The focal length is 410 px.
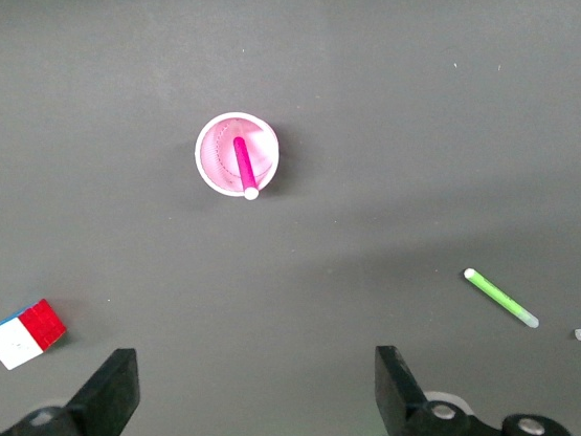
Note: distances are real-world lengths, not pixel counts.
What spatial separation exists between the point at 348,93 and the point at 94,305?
0.463m

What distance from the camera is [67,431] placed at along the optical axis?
0.098m

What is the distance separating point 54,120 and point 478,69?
0.545 metres

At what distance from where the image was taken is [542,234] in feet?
1.823

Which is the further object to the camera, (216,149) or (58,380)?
(58,380)

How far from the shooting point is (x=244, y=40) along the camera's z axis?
498 mm

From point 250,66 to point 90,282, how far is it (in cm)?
37.5

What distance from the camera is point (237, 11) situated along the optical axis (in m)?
0.490

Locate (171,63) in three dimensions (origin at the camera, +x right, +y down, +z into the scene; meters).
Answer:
(-0.150, -0.193, 0.505)

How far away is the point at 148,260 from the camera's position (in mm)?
567

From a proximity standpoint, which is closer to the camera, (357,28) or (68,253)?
(357,28)

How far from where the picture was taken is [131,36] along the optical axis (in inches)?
19.57

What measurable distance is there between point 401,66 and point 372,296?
30.8 cm

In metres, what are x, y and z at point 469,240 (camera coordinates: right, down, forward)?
(0.245, 0.031, 0.558)

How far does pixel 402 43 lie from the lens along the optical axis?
49.9 cm

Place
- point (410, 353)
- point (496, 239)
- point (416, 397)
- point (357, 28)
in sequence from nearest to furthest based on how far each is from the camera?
point (416, 397) → point (357, 28) → point (496, 239) → point (410, 353)

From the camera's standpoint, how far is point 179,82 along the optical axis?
1.674 ft

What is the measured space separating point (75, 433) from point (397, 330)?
54.7cm

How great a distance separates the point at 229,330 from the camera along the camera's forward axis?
1.945 ft

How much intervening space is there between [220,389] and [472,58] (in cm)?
58.0

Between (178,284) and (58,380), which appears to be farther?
(58,380)

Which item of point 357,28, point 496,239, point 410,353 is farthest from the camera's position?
point 410,353

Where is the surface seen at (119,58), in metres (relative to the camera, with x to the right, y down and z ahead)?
(-0.214, -0.200, 0.503)
